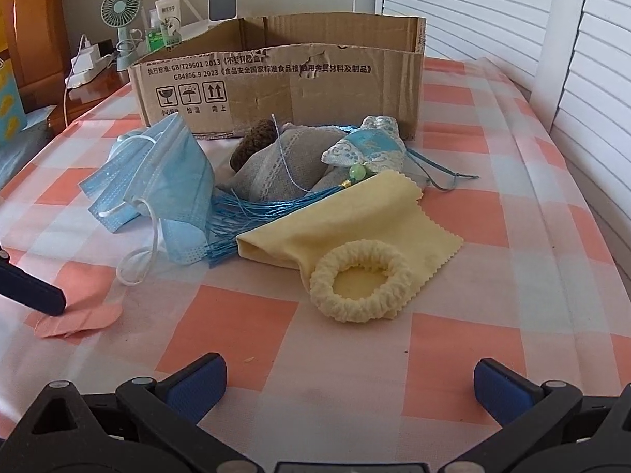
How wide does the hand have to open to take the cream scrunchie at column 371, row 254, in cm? Close to 4.7cm.
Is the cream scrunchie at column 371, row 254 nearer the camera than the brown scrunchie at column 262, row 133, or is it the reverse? The cream scrunchie is closest.
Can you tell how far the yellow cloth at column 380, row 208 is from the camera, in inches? 7.9in or so.
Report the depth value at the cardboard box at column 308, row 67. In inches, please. Its depth is about 10.2in.
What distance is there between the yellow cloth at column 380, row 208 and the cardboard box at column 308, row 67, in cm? ~14.1cm
